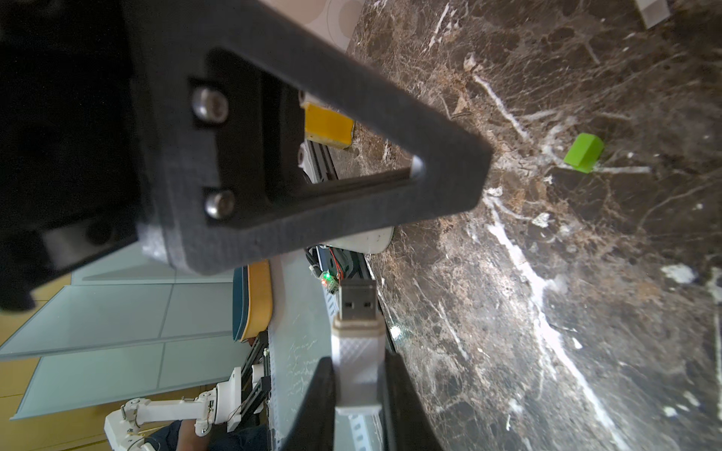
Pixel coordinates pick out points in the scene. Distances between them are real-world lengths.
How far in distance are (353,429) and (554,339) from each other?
0.891ft

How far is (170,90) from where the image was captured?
50 millimetres

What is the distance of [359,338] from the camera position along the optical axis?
0.277 feet

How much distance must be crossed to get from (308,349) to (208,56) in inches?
19.25

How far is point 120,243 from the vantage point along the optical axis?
2.56 inches

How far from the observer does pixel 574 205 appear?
15.7cm

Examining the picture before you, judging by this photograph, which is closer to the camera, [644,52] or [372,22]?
[644,52]

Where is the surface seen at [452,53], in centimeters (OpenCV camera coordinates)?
(9.1, -15.8, 24.9)

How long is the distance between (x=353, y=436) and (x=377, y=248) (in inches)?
8.91

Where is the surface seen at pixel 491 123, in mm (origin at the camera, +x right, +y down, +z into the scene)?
(107, -78, 208)

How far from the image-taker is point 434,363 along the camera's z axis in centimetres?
23.3

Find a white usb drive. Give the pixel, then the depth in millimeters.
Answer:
[356,348], 85 millimeters

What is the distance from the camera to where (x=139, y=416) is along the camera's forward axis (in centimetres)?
66.3

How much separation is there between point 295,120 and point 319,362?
0.255 feet

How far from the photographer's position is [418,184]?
0.199 feet

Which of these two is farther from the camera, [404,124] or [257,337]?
[257,337]

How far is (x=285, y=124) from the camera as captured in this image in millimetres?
81

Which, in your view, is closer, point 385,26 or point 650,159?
point 650,159
